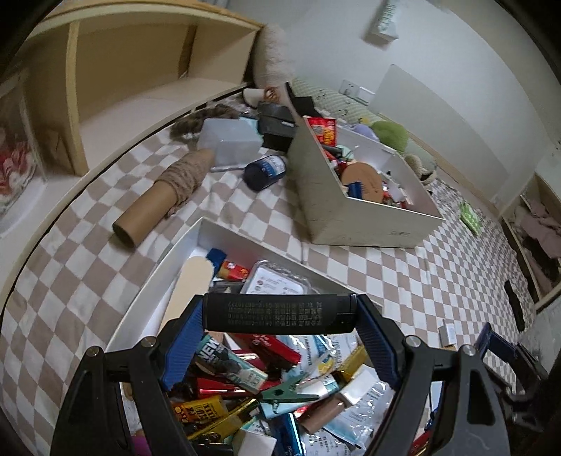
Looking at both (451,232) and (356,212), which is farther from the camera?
(451,232)

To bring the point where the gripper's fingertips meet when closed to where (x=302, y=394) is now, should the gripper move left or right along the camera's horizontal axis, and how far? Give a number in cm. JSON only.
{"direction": "right", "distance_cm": 2.3}

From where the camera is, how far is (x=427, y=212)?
425 millimetres

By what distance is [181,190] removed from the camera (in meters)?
0.27

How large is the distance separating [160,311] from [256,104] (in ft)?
2.07

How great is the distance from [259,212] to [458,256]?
0.64m

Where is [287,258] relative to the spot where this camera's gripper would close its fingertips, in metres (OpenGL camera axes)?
(0.011, 0.014, -0.121)

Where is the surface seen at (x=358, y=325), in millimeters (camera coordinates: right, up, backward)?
(42, -44, -101)

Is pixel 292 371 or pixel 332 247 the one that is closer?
pixel 292 371

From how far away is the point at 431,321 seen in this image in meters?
0.33

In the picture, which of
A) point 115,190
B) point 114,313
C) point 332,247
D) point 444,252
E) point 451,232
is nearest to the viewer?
point 114,313

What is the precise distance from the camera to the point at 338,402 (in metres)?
0.15

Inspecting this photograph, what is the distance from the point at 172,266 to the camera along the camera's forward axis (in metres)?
0.21

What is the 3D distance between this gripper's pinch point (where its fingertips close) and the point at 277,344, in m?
0.08

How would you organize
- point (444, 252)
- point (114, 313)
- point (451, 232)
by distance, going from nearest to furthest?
point (114, 313) < point (444, 252) < point (451, 232)

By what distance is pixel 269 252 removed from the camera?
0.824ft

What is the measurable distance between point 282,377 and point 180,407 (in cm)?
10.1

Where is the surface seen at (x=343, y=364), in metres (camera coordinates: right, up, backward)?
(0.069, -0.132, -0.196)

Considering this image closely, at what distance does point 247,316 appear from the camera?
0.344 ft

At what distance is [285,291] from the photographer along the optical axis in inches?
9.58

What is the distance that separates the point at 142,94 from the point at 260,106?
38.2 centimetres

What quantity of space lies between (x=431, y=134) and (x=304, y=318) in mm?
1316

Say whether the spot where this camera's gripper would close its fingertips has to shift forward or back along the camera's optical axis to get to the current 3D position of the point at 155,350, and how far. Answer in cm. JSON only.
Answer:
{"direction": "back", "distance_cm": 6.5}

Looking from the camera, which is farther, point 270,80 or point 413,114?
point 413,114

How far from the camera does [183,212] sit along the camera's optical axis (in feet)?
0.93

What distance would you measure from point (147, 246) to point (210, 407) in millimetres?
196

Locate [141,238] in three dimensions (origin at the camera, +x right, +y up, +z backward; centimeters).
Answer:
(-16.1, 0.3, -21.8)
